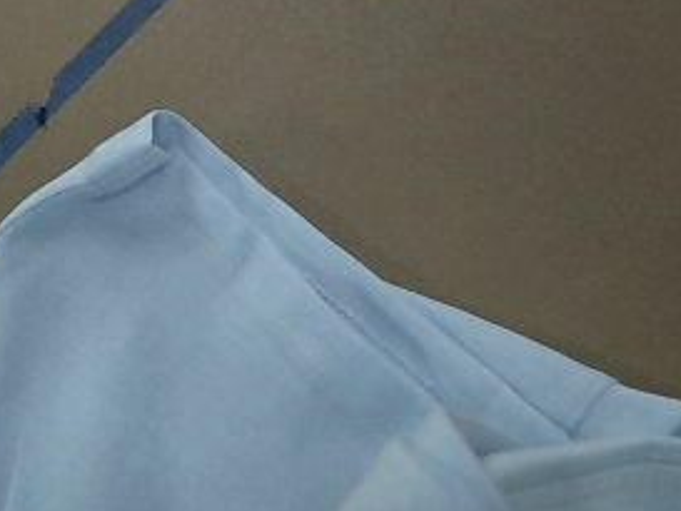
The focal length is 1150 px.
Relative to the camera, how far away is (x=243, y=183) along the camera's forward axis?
324 mm

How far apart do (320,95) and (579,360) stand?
0.333 ft

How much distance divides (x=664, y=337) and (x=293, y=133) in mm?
111

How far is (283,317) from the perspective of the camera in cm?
30.9

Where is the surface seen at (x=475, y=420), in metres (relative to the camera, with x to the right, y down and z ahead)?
(0.032, 0.040, 0.289)

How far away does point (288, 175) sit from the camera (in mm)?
324

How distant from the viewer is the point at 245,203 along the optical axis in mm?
322

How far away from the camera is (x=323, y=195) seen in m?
0.320

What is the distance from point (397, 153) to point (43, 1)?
0.132 m

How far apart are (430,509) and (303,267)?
10.5 cm

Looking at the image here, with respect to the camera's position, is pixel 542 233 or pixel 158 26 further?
pixel 158 26

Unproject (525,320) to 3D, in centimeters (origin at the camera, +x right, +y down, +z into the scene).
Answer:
(4.5, 1.6, 29.7)

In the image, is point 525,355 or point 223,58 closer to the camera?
point 525,355

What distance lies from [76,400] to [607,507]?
141mm

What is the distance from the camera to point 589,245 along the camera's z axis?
11.80 inches

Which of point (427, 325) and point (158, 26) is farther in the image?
point (158, 26)

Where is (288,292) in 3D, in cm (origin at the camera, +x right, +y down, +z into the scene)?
(-1.4, 1.0, 31.1)

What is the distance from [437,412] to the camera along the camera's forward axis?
0.278 meters

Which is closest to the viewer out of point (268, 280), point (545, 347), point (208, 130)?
point (545, 347)

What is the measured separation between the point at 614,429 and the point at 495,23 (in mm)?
114

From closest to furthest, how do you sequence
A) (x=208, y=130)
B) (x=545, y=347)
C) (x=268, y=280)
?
(x=545, y=347)
(x=268, y=280)
(x=208, y=130)

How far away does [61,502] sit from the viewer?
1.009 ft

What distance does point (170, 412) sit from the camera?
0.308 metres
